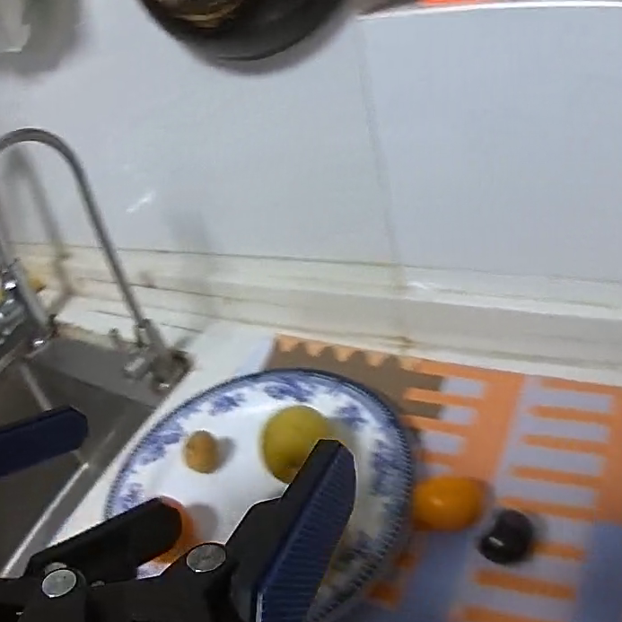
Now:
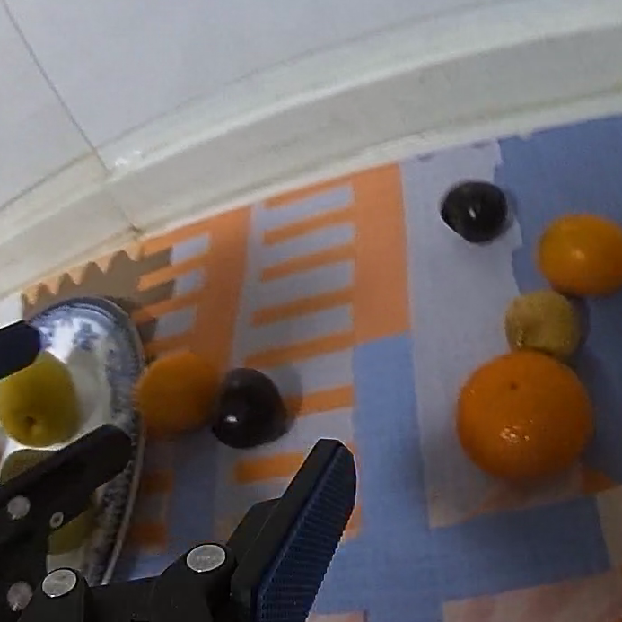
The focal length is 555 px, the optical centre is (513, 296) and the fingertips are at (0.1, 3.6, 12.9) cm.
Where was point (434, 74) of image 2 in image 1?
out of view
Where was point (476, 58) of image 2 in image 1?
out of view
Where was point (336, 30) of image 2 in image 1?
out of view
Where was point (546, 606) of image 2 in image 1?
out of view
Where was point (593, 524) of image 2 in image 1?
out of view
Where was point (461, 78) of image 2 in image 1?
out of view
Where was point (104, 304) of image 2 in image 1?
[375, 396]
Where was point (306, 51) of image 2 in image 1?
[610, 279]
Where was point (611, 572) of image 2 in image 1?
out of view
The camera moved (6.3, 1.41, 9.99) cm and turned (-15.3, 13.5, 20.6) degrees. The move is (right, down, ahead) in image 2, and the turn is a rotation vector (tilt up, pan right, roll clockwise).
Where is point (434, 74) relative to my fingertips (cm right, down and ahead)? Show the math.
In image 1: out of view, so can't triangulate
Depth by eye ≈ 26.9 cm
Right of the camera ≈ -4.1 cm
Down from the camera ≈ -11.5 cm
From the fingertips = (right, down, depth) - fingertips = (-4.1, -11.5, 26.9) - (0.1, 3.6, 12.9) = (-4.2, -15.1, 14.0) cm
If I closed now, would that point be between the fingertips? no
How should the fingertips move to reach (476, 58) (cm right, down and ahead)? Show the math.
In image 1: out of view, so can't triangulate
Depth by eye ≈ 26.6 cm
Right of the camera ≈ -1.9 cm
Down from the camera ≈ -12.2 cm
From the fingertips = (right, down, depth) - fingertips = (-1.9, -12.2, 26.6) - (0.1, 3.6, 12.9) = (-2.0, -15.8, 13.7) cm
If I closed now, would that point be between the fingertips? no
